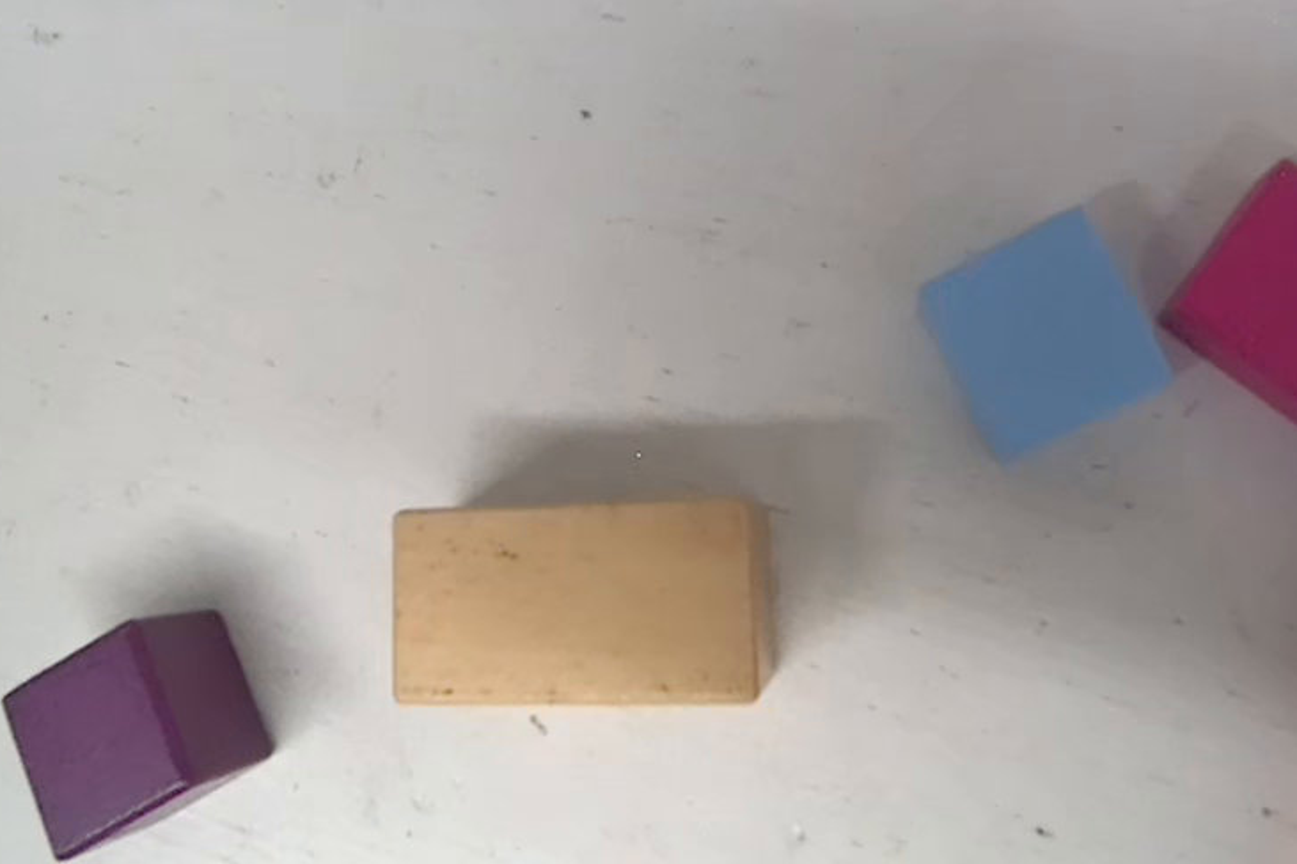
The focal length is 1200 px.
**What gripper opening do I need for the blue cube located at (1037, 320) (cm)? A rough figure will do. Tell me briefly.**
Around 3cm across.

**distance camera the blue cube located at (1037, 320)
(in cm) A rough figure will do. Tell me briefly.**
19cm, roughly.

